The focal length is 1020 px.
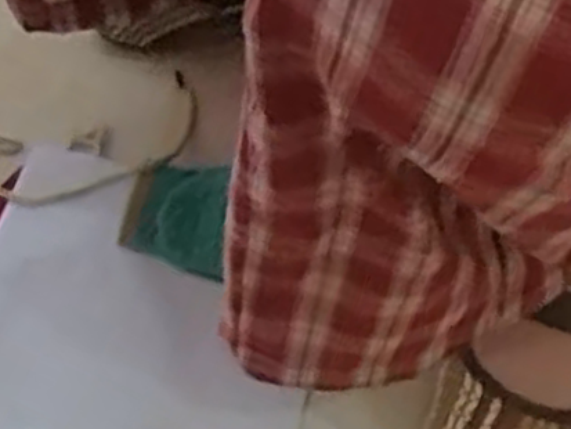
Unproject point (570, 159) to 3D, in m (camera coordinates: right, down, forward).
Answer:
(0.068, -0.013, 0.241)

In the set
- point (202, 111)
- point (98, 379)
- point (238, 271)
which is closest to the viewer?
point (238, 271)

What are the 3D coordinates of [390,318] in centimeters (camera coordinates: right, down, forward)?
(4.1, 4.1, 39.9)

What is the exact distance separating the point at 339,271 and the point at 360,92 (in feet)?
0.514

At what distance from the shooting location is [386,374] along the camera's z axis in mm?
456

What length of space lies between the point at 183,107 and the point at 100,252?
0.140 metres

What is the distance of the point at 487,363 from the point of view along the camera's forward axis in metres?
0.511

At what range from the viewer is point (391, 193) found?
306 mm

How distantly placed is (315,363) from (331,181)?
141 mm

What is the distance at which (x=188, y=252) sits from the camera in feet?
2.018

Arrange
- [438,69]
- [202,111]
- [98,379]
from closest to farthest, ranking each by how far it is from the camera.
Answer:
[438,69] → [98,379] → [202,111]

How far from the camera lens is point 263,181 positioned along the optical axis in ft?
1.042

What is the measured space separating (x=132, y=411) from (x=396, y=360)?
7.16 inches

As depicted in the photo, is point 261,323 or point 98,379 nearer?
point 261,323

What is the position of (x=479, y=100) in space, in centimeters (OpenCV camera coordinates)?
(4.2, -2.4, 21.8)

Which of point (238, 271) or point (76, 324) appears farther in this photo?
point (76, 324)

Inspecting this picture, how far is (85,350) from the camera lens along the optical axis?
57.9 centimetres

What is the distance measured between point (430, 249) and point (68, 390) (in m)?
0.287

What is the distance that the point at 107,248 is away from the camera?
0.614 m

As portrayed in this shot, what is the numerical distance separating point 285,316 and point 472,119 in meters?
0.205

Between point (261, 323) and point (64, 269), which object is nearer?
point (261, 323)

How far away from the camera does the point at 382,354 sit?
433 mm

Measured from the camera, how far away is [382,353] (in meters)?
0.433
